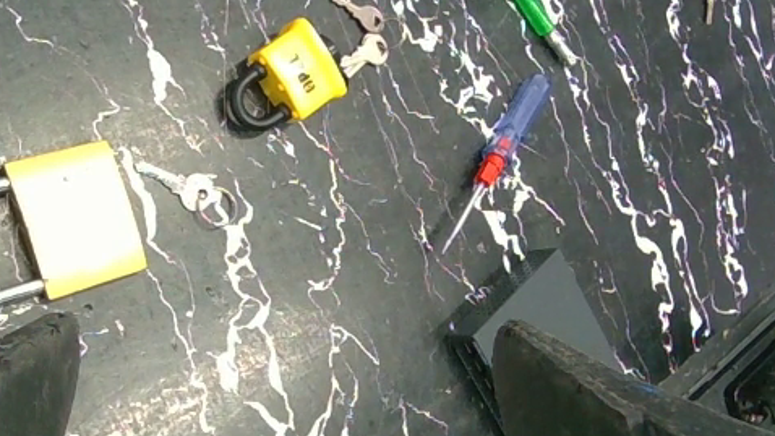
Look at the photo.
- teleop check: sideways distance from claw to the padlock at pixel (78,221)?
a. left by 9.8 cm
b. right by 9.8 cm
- a
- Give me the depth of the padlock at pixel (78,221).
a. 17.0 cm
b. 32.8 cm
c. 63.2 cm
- b
